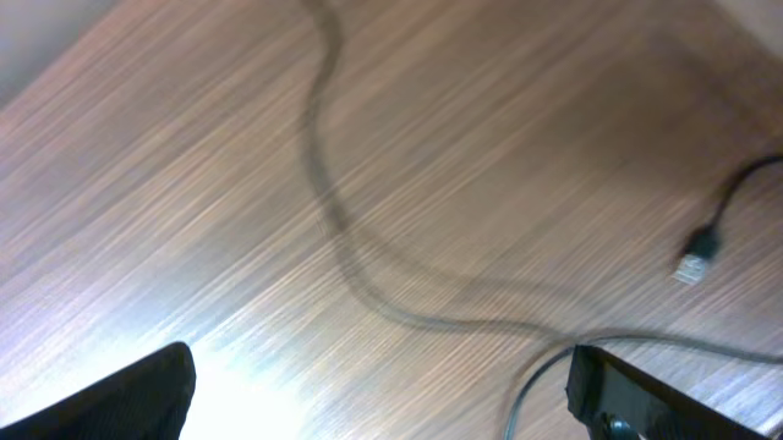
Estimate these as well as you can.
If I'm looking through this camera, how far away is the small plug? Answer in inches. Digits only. 10
